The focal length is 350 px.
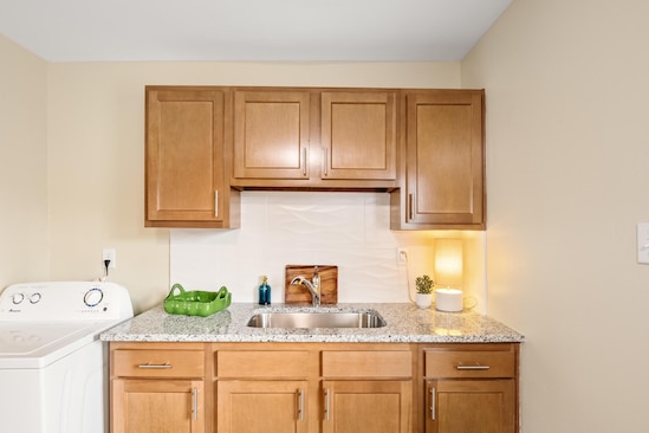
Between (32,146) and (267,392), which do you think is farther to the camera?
(32,146)

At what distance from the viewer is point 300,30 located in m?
1.93

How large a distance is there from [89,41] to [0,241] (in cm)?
121

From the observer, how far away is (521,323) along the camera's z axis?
162cm

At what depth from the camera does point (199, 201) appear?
189 centimetres

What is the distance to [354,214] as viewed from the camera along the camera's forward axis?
2.26 m

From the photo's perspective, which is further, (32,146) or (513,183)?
(32,146)

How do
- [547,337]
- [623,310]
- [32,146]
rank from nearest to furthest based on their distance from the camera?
[623,310] → [547,337] → [32,146]

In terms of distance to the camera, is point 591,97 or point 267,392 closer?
point 591,97

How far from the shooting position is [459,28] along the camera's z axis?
196 centimetres

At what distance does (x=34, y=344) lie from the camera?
54.9 inches

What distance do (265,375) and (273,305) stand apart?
600mm

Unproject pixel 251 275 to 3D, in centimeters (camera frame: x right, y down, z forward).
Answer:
(-47, 38, 222)

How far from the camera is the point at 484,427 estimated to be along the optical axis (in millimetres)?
1605

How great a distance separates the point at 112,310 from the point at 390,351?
1.44 meters

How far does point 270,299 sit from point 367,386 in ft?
2.74

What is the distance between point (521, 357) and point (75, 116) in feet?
9.36

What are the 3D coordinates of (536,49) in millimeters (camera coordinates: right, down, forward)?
(885, -699, 1552)

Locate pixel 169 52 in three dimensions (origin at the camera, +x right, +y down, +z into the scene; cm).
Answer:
(-94, -99, 215)

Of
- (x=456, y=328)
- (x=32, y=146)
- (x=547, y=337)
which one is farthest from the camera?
(x=32, y=146)

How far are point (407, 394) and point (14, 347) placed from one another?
1673 millimetres

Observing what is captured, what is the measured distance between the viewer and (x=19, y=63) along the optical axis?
6.53 feet

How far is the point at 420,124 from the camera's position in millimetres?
1967
